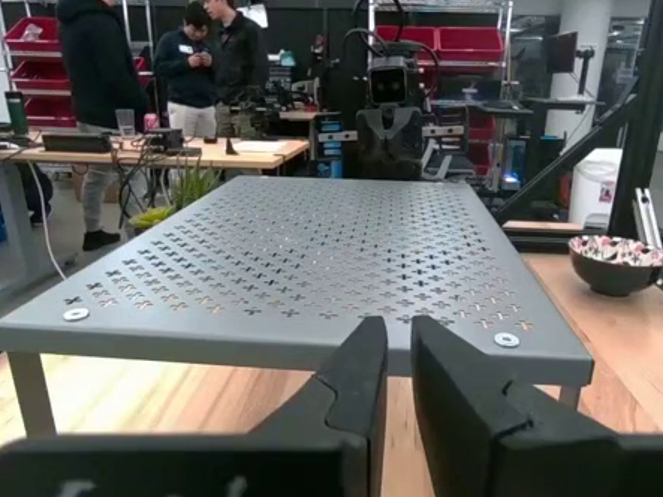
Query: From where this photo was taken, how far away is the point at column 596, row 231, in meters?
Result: About 0.77 m.
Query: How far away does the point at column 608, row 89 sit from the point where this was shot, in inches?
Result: Depth: 157 in.
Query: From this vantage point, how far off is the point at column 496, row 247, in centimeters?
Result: Roughly 28 cm from the viewpoint.
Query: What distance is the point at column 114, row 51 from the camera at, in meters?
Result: About 2.29 m.
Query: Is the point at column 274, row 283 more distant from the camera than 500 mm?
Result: no
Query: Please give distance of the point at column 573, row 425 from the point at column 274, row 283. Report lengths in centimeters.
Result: About 18 cm, straight-line.
